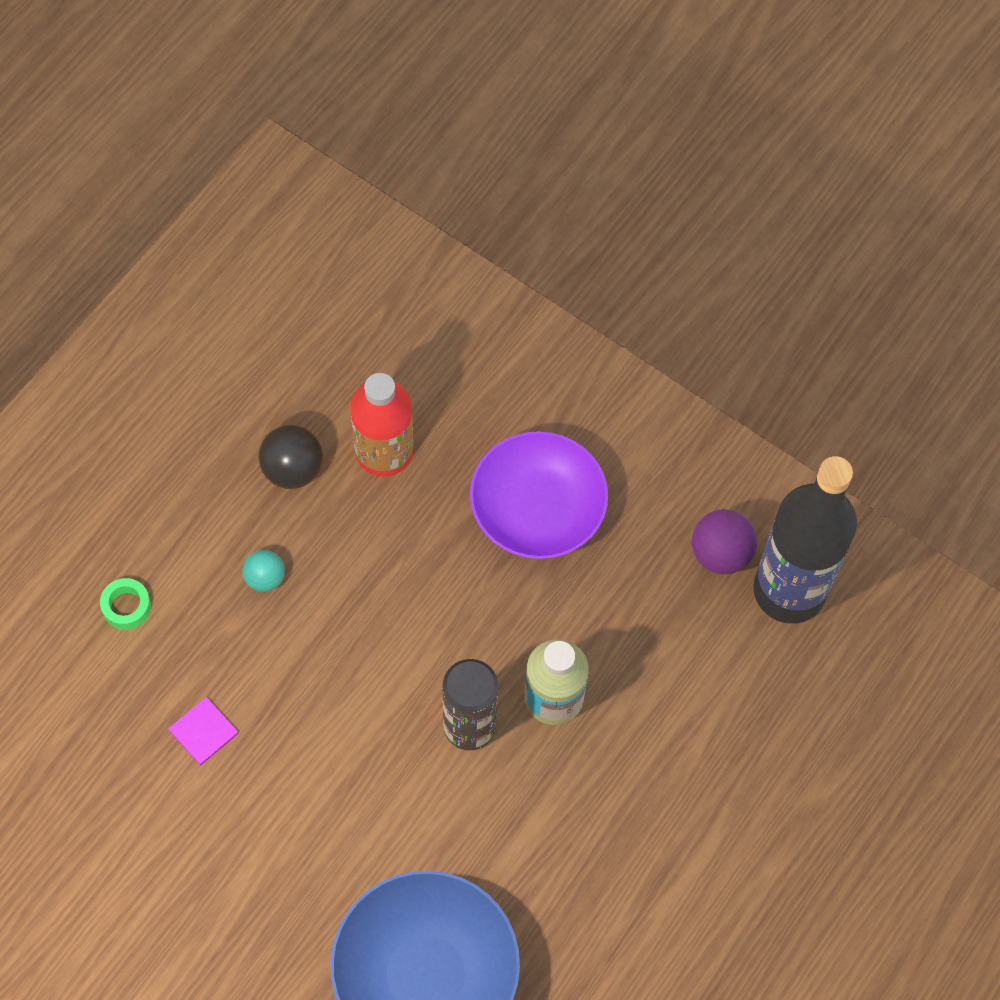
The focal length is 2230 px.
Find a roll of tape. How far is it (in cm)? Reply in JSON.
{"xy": [118, 590], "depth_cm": 227.5}
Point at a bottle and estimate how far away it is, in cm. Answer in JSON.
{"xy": [807, 545], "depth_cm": 210.9}
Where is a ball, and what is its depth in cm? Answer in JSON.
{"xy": [724, 541], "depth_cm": 225.3}
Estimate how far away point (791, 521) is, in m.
2.110
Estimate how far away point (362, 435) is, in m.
2.263
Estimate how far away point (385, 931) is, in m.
2.145
